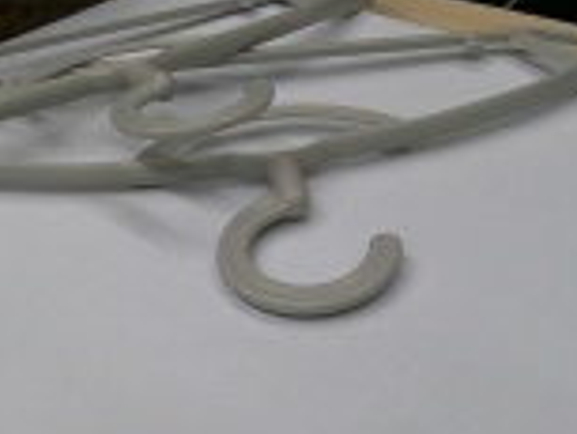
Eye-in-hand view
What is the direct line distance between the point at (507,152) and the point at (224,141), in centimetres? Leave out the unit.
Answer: 12.2
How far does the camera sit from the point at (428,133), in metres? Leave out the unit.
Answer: 0.357
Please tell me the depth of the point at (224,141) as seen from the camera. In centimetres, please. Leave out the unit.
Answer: 36.9
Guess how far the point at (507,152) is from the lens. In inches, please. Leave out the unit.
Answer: 13.8
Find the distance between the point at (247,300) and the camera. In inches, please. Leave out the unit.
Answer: 10.9
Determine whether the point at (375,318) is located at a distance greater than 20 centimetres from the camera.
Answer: Yes.
